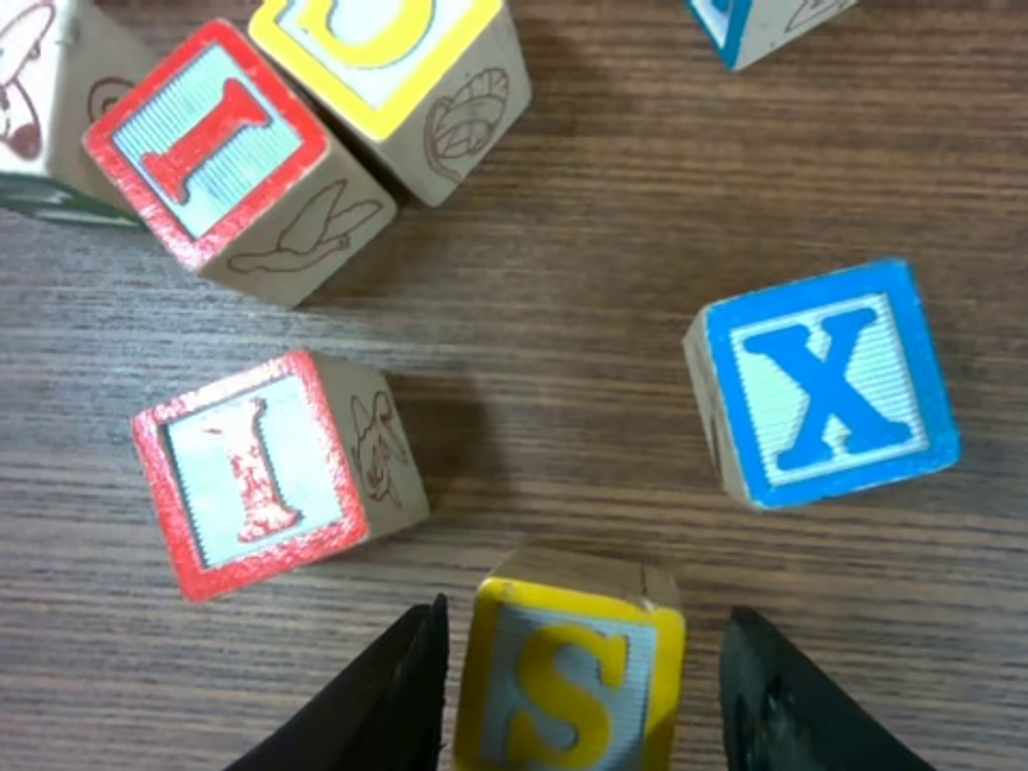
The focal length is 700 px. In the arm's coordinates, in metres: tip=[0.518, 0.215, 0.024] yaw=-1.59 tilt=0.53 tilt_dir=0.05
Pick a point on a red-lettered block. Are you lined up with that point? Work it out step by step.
Red-lettered block: at (240, 180)
Where the gripper would land: (584, 633)
Gap right in the picture ~ -0.052 m
Gap up in the picture ~ 0.065 m
Picture right, in the arm's axes = (cos(yaw), sin(yaw)) = (cos(-1.59), sin(-1.59)) = (-0.019, -1.000)
Picture up, in the arm's axes = (-sin(yaw), cos(yaw)) = (1.000, -0.019)
Move = gap right * picture right + gap up * picture up = -0.052 * (-0.019, -1.000) + 0.065 * (1.000, -0.019) = (0.066, 0.051) m
Goal = tip + move = (0.518, 0.215) + (0.066, 0.051) = (0.584, 0.266) m
Distance to move = sqrt(0.066**2 + 0.051**2) = 0.083 m
Lined up (within 0.02 m)? 0.083 >= 0.02, so no
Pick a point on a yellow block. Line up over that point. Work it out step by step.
Yellow block: at (579, 624)
Where the gripper would land: (584, 633)
Gap right in the picture ~ -0.001 m
Gap up in the picture ~ 0.001 m
Picture right, in the arm's axes = (cos(yaw), sin(yaw)) = (cos(-1.59), sin(-1.59)) = (-0.019, -1.000)
Picture up, in the arm's axes = (-sin(yaw), cos(yaw)) = (1.000, -0.019)
Move = gap right * picture right + gap up * picture up = -0.001 * (-0.019, -1.000) + 0.001 * (1.000, -0.019) = (0.001, 0.001) m
Goal = tip + move = (0.518, 0.215) + (0.001, 0.001) = (0.519, 0.216) m
Distance to move = sqrt(0.001**2 + 0.001**2) = 0.001 m
Lined up already (within 0.02 m)? 0.001 < 0.02, so yes
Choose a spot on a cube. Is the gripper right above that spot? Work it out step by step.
Cube: at (275, 450)
Where the gripper would land: (584, 633)
Gap right in the picture ~ -0.045 m
Gap up in the picture ~ 0.025 m
Picture right, in the arm's axes = (cos(yaw), sin(yaw)) = (cos(-1.59), sin(-1.59)) = (-0.019, -1.000)
Picture up, in the arm's axes = (-sin(yaw), cos(yaw)) = (1.000, -0.019)
Move = gap right * picture right + gap up * picture up = -0.045 * (-0.019, -1.000) + 0.025 * (1.000, -0.019) = (0.026, 0.045) m
Goal = tip + move = (0.518, 0.215) + (0.026, 0.045) = (0.544, 0.260) m
Distance to move = sqrt(0.026**2 + 0.045**2) = 0.052 m
Lined up (within 0.02 m)? 0.052 >= 0.02, so no
